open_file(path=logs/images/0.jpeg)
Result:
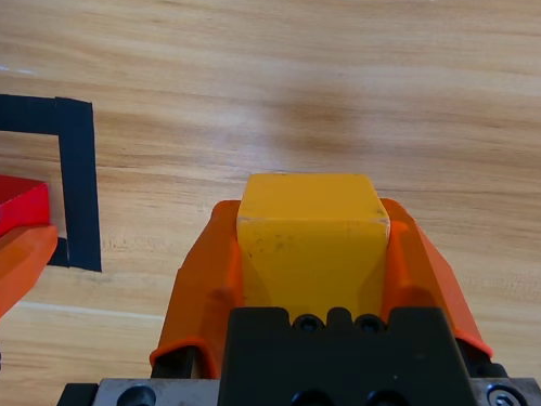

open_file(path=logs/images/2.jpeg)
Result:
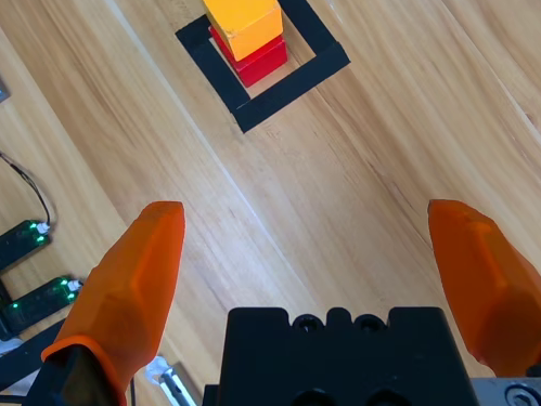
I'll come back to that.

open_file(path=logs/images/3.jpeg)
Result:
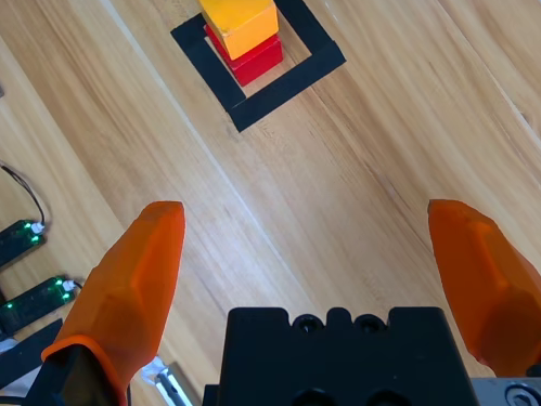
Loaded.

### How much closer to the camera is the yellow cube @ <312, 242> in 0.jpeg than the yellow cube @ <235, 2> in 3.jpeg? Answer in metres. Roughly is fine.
0.14 meters

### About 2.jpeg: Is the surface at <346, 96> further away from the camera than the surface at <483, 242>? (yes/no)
yes

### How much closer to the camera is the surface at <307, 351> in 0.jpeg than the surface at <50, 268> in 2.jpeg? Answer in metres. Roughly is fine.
0.27 meters

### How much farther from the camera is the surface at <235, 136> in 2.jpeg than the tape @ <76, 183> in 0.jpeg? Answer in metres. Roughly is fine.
0.10 meters

